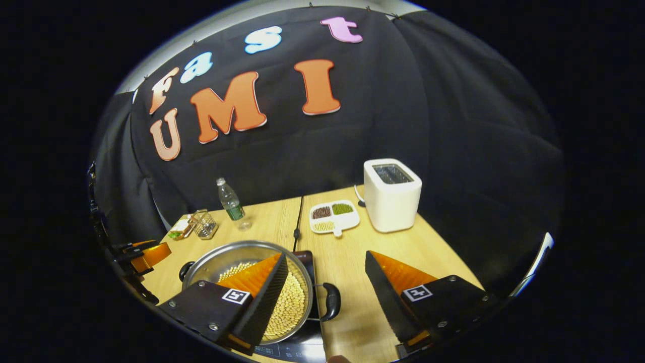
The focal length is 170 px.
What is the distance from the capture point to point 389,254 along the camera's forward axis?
1.200ft

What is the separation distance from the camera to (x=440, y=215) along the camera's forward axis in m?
0.730

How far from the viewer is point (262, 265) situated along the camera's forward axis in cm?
11.2

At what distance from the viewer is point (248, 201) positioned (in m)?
0.794

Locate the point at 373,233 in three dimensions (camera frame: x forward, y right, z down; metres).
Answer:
(0.455, 0.152, 0.165)

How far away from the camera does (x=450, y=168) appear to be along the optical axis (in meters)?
0.626

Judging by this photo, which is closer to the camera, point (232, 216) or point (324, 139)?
point (232, 216)

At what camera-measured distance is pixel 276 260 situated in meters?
0.123

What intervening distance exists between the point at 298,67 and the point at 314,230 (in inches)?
30.17

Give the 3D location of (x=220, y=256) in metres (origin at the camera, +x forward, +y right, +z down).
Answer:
(0.307, -0.257, 0.204)

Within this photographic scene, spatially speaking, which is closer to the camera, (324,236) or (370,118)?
(324,236)

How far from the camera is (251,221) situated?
24.57 inches

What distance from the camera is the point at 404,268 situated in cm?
9.5

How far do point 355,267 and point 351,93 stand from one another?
0.757 m

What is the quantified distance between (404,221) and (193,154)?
3.198ft

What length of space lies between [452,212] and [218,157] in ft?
4.123

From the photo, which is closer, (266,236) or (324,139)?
(266,236)

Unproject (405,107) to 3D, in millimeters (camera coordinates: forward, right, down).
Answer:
(650, 416, -449)

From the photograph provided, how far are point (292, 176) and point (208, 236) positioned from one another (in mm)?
505

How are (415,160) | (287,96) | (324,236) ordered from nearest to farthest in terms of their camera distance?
(324,236) → (287,96) → (415,160)

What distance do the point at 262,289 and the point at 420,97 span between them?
0.986m

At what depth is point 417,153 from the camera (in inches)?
30.14

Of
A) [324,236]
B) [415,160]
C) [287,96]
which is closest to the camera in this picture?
[324,236]
